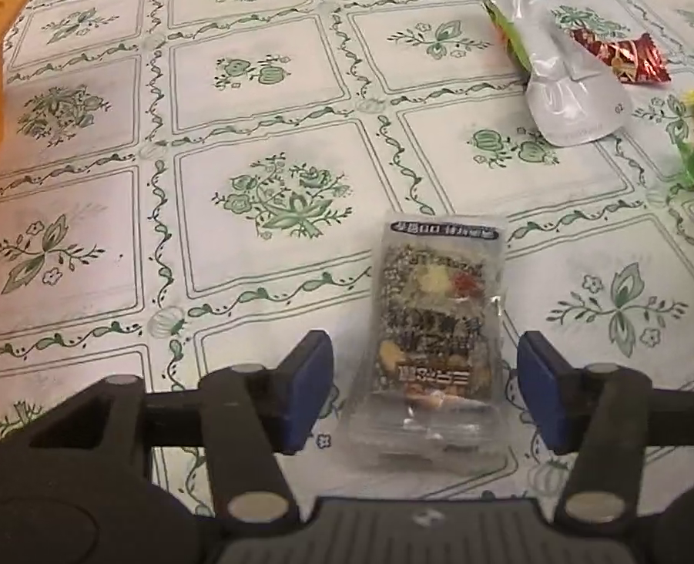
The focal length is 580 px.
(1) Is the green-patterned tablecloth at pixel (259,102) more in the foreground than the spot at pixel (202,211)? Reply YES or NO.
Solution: NO
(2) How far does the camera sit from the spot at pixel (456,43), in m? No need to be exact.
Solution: Around 0.28 meters.
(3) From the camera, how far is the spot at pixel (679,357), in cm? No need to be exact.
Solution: Its depth is about 17 centimeters.
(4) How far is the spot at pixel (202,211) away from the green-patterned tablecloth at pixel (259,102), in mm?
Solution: The distance is about 68 millimeters.
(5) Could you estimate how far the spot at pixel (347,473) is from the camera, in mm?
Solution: About 160 millimeters.
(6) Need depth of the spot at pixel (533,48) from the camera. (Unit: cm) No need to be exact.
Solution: About 25 centimeters from the camera.
